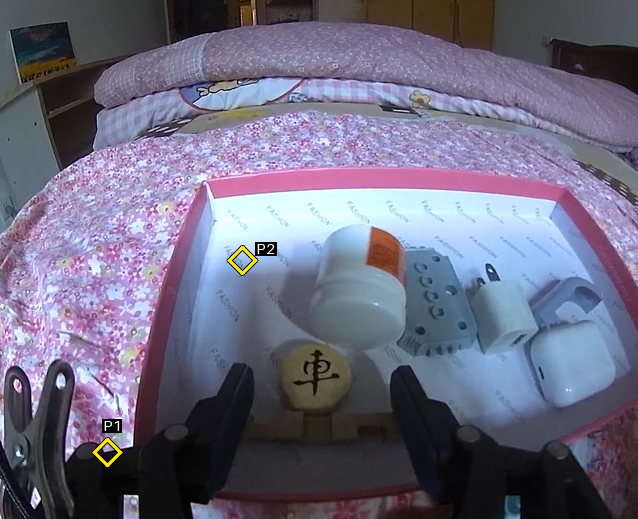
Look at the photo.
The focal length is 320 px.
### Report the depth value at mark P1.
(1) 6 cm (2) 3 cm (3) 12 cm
1

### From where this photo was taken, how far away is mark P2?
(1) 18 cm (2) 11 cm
1

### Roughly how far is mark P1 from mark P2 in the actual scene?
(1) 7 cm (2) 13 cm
2

